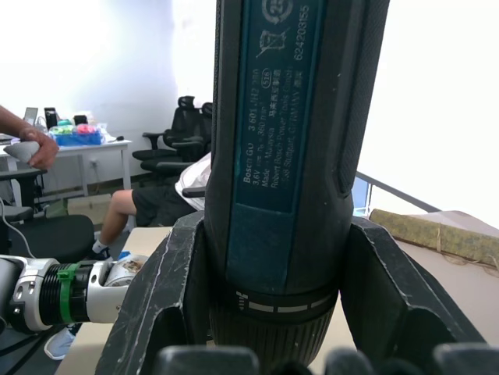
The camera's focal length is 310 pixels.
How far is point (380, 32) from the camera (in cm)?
6.0
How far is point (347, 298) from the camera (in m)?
0.08
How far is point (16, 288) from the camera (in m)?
0.29
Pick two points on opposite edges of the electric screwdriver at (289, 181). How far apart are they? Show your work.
Physical size ≈ 3.1 cm
Edge pixels: (210, 177), (351, 185)
Apparent size = √((351 − 210)² + (185 − 177)²) = 141 px
